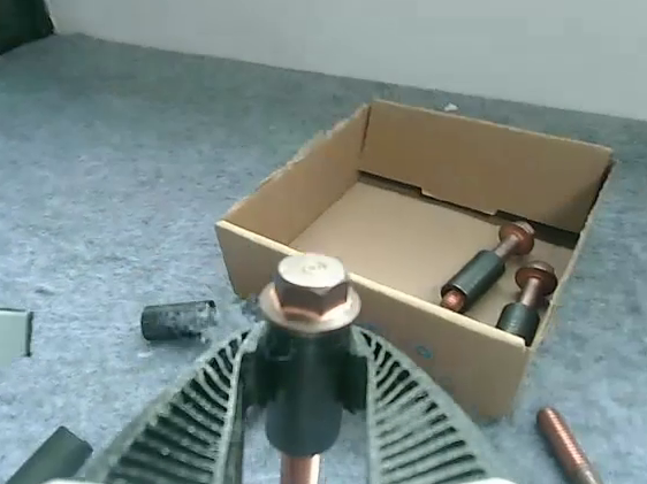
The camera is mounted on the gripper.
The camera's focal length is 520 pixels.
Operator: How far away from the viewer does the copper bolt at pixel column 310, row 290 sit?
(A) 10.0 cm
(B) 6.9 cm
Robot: (A)
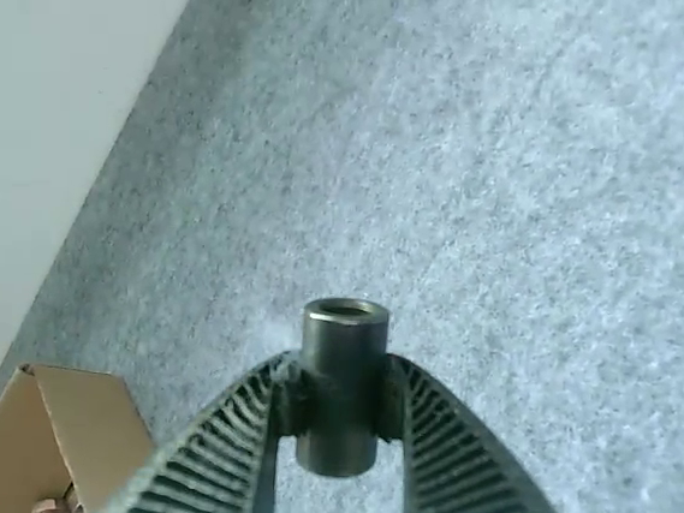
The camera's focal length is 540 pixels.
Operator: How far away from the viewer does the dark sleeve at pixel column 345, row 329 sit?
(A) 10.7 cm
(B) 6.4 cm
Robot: (A)
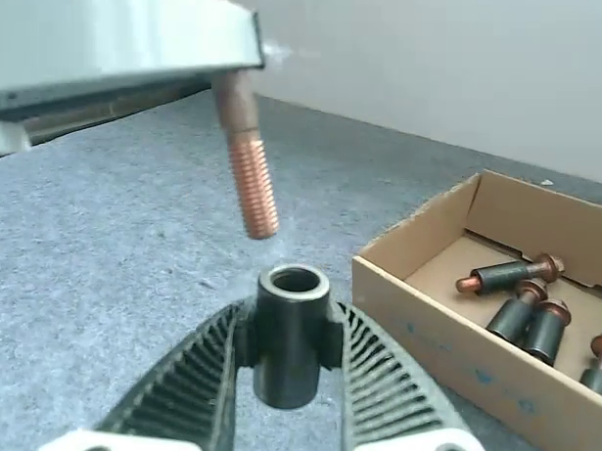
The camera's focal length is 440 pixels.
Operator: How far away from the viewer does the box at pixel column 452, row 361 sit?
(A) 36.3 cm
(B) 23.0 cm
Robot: (B)
